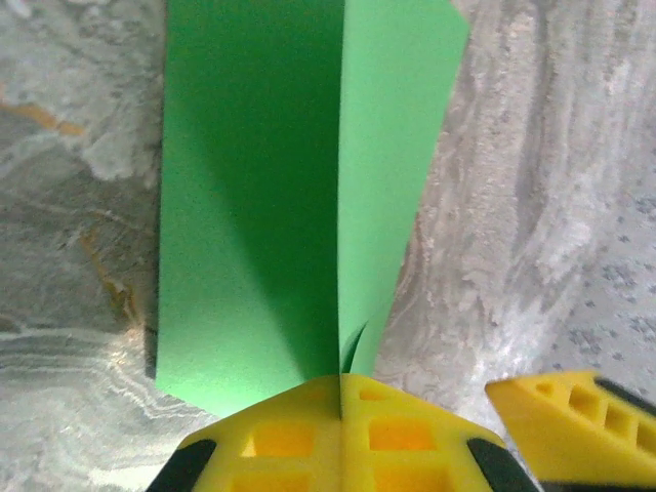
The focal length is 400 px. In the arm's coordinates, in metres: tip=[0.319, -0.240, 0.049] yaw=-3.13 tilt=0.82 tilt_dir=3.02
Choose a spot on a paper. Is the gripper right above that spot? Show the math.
Paper: pixel (267, 205)
Where the gripper would land: (260, 336)
Gap right in the image ≈ 0.006 m
Gap up in the image ≈ 0.037 m
Image right, in the arm's axes = (cos(yaw), sin(yaw)) = (cos(-3.13), sin(-3.13)) = (-1.000, -0.012)
Image up, in the arm's axes = (-sin(yaw), cos(yaw)) = (0.012, -1.000)
Move = gap right * image right + gap up * image up = 0.006 * (-1.000, -0.012) + 0.037 * (0.012, -1.000) = (-0.006, -0.037) m
Target = tip + move = (0.319, -0.240) + (-0.006, -0.037) = (0.313, -0.277) m
Length of the move = sqrt((-0.006)^2 + (-0.037)^2) = 0.037 m
Lined up (within 0.02 m)? 0.037 >= 0.02, so no
